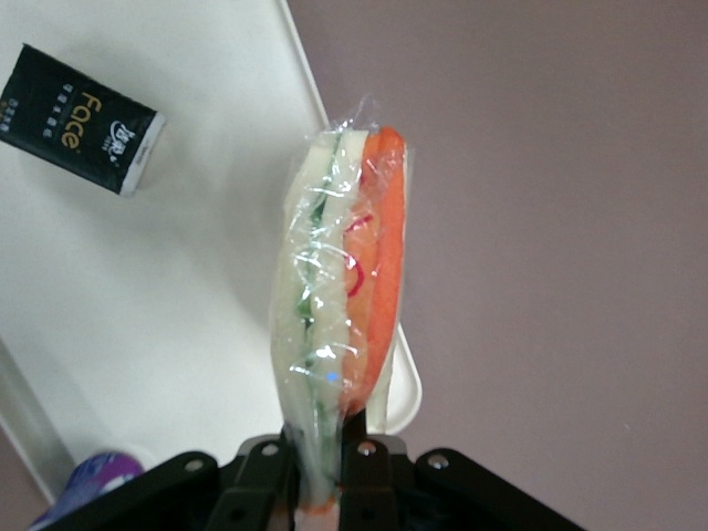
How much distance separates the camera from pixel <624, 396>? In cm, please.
It's about 36.8 cm away.
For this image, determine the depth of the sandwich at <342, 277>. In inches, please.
5.3 in, roughly.
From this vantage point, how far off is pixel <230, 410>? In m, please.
0.308 m, roughly.
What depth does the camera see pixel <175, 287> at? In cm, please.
28.7 cm.
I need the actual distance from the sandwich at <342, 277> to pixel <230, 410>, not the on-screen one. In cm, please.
Roughly 22.0 cm.
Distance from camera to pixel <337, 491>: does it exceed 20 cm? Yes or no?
no
